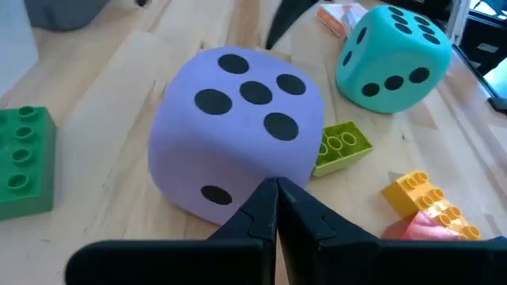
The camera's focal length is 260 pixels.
Prompt: If the image were flipped vertically, which would be further left, the green brick seen at (27, 125) or the die seen at (236, 134)?
Response: The green brick.

Prompt: Tapping the green brick seen at (27, 125) on its left side as the camera sees it: will that move the green brick seen at (27, 125) away from the die seen at (236, 134)?
Response: No.

